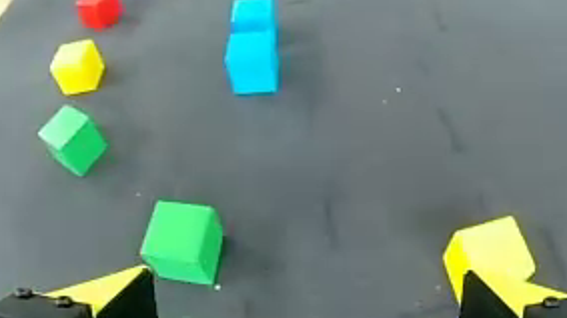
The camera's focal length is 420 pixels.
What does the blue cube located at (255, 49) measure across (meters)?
~0.034 m
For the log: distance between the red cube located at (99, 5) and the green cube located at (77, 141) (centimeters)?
~17.0 cm
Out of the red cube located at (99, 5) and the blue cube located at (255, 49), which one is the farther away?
the red cube
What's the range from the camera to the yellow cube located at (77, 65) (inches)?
~11.0 in
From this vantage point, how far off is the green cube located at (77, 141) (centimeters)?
~23.3 cm
